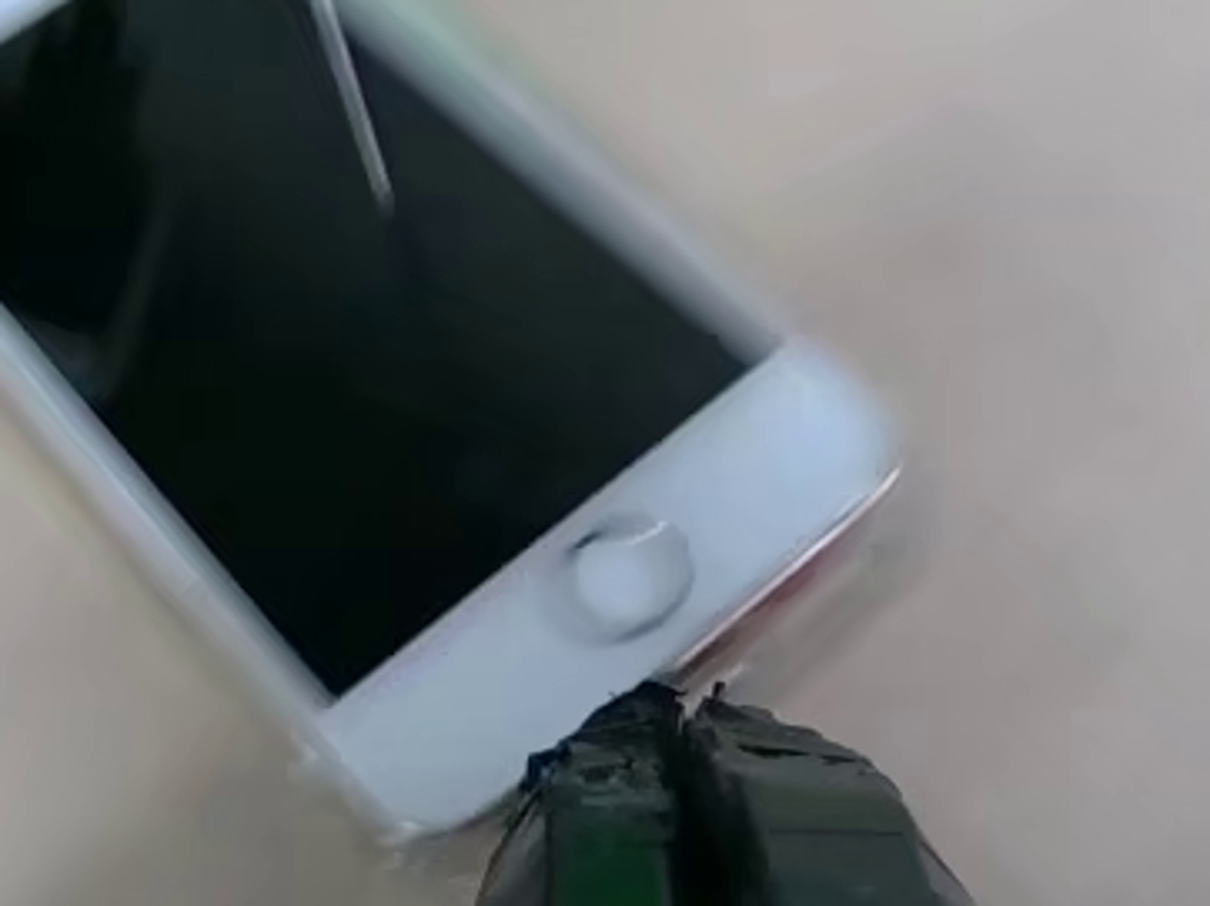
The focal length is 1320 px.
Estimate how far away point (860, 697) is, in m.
0.117
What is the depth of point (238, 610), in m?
0.119
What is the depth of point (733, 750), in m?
0.082
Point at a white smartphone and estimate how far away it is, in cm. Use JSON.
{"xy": [610, 486], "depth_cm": 11.8}
